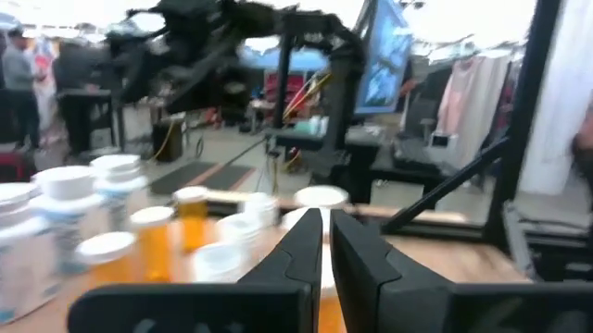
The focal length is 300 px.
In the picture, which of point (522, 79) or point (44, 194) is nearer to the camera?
point (44, 194)

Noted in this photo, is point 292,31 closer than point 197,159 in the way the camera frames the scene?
Yes

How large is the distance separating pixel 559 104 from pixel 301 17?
4.13 m

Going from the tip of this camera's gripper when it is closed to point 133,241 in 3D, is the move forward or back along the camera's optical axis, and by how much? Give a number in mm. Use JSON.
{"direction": "forward", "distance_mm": 84}

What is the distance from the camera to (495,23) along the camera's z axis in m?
3.75

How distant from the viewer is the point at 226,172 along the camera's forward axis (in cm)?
374.5

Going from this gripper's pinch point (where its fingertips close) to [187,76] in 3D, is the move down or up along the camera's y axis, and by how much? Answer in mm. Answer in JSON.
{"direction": "up", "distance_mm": 124}

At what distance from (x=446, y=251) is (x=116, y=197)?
603 mm

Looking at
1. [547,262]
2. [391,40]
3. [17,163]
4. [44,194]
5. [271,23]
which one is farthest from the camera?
[17,163]

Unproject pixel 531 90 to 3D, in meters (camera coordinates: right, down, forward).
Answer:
(0.447, -0.153, 0.572)

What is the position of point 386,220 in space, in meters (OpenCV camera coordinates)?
(0.199, 0.117, 0.682)

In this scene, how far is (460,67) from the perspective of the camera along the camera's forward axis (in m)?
3.79

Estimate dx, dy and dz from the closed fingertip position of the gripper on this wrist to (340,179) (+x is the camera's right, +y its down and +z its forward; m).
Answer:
(0.079, 0.004, 0.541)

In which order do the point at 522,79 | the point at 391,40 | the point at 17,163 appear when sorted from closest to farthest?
the point at 522,79
the point at 391,40
the point at 17,163

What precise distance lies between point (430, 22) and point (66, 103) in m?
4.77

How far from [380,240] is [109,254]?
17.1 cm

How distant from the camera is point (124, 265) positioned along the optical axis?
0.615ft

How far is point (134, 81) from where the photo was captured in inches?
13.12

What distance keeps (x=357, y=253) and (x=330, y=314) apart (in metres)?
0.11

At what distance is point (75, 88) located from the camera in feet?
11.16

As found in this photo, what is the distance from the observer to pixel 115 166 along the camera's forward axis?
28.7 centimetres

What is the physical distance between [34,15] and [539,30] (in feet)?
16.70

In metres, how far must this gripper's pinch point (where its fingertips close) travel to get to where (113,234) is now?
0.16

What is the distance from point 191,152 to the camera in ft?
15.00

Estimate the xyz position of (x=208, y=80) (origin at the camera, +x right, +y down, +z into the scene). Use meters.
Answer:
(-0.104, -0.103, 0.345)

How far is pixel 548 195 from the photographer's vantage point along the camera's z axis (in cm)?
350.1

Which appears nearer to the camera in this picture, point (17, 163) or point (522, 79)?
point (522, 79)
